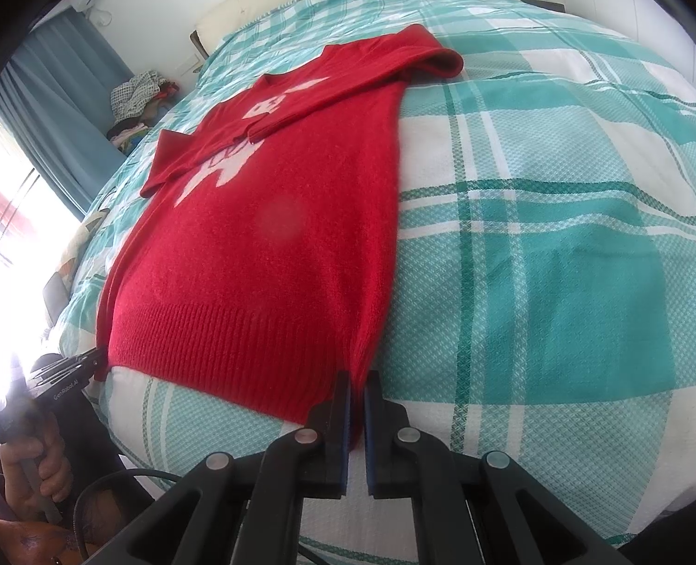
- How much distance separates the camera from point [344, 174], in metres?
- About 0.153 m from the camera.
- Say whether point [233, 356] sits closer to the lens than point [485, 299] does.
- No.
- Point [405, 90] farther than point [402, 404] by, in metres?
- Something like 0.109 m.
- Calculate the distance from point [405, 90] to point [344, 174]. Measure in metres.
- Looks like 0.129 m.
